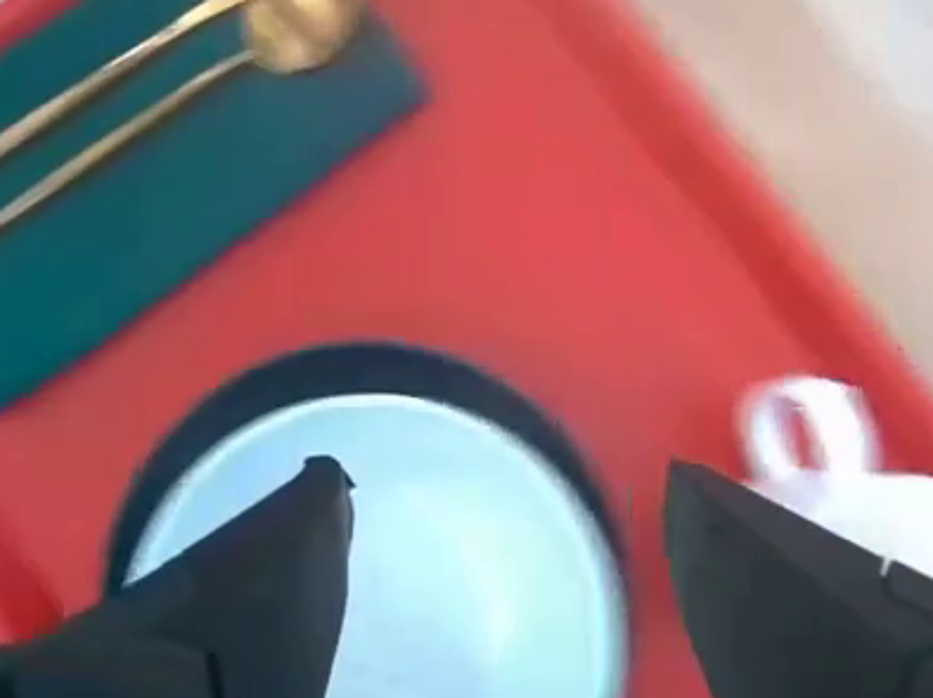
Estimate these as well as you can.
How much do the fingers need to go left or right to get in line with the spoon at pixel (304, 8)? In cm, please. A rough figure will do.
left: 7 centimeters

Lining up with the white mug — what's the left/right and up/down move for the gripper? In cm, please. A rough figure will do.
right: 14 centimeters, down: 7 centimeters

Which way, up or down in the wrist camera picture, should the jaws move so they point straight at the spoon at pixel (304, 8)?
up

